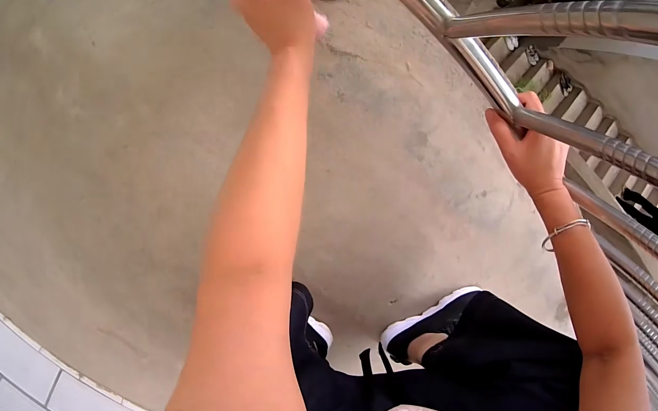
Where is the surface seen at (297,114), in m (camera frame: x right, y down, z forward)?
(-0.028, -0.080, 0.279)

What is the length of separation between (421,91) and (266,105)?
285 mm

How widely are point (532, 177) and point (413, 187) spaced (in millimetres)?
225

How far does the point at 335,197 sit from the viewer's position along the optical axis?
1.686ft

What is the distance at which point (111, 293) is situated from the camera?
51.9 centimetres

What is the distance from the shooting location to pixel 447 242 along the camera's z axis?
1.908 ft

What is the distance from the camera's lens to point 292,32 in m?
0.27

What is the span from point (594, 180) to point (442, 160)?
329.7 cm

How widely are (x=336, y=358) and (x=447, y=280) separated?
305 millimetres

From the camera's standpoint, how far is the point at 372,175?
504mm

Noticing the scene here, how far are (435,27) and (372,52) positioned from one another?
16.4 centimetres

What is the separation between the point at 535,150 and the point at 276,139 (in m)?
0.27

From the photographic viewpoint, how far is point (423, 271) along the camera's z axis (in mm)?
596

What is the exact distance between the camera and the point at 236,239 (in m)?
0.23

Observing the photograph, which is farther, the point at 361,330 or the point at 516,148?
the point at 361,330

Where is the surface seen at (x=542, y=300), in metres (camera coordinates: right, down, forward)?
(0.554, 0.252, 0.687)

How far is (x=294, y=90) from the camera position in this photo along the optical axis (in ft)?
0.90

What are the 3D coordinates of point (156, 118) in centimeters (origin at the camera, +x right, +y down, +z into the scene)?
(-25.2, -12.5, 41.7)

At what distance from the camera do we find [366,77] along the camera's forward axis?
434 mm
